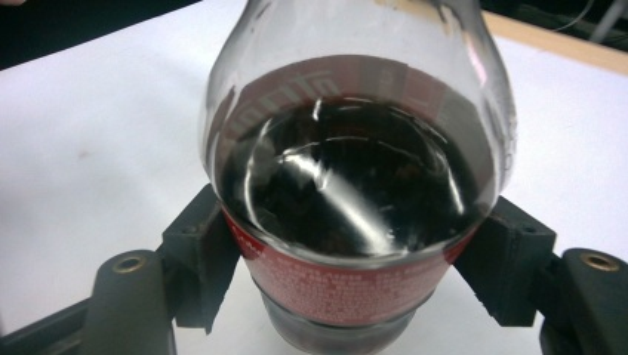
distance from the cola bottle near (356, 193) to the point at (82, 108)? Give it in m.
approximately 0.343 meters
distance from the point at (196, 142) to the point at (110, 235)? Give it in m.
approximately 0.098 meters
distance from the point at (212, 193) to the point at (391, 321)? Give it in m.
approximately 0.058 meters
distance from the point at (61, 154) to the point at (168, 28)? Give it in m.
approximately 0.227 meters
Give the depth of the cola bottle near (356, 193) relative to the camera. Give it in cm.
approximately 6.7 centimeters
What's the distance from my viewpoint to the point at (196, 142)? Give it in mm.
approximately 277 millimeters
